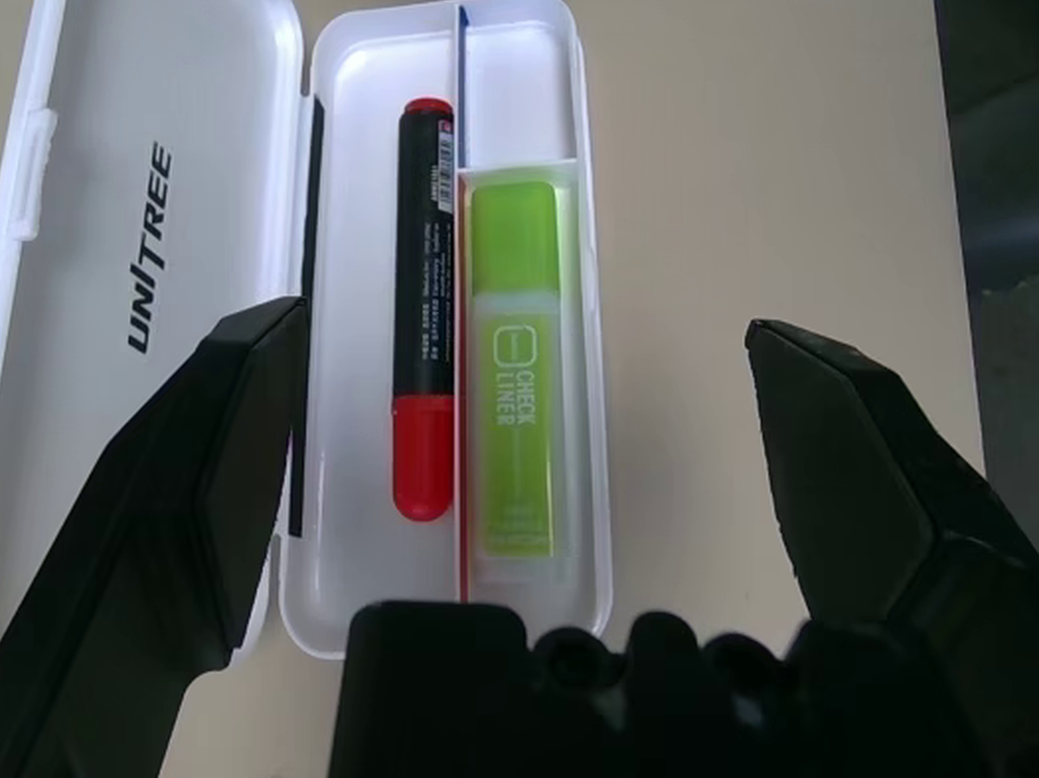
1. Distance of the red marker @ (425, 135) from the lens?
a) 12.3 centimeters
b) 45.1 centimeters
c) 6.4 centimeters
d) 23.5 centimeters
d) 23.5 centimeters
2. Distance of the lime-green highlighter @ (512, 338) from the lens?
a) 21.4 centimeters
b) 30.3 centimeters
a) 21.4 centimeters
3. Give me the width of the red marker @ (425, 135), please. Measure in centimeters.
1.6 centimeters
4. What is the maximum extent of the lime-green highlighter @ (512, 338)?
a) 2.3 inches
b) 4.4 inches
b) 4.4 inches
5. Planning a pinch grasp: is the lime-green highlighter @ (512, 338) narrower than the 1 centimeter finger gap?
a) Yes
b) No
b) No
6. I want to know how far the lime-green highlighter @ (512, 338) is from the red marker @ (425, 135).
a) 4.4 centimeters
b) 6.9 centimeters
b) 6.9 centimeters
